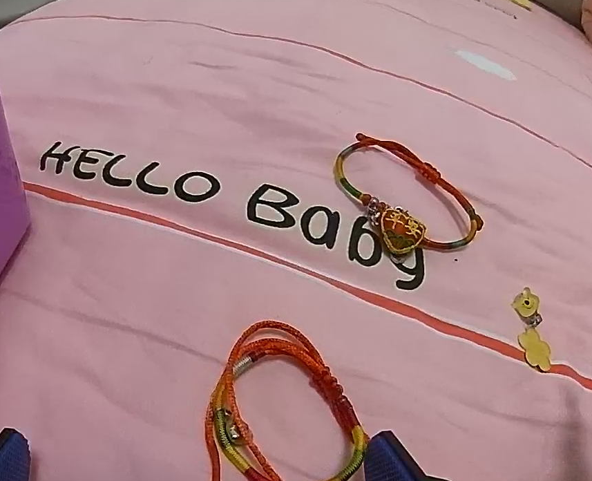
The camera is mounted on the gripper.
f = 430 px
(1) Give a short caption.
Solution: Colourful cord bracelets and a small yellow trinket lie on pink printed fabric.
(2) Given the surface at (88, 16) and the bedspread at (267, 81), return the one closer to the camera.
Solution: The bedspread at (267, 81) is the nearer one.
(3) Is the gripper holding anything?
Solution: No, nothing can be seen held between the gripper's tips.
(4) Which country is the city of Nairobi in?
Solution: Kenya
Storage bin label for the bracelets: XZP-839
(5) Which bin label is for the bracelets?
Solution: The bracelets' bin label is XZP-839.
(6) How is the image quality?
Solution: The image is slightly soft and grainy, but the main objects are easy to make out.
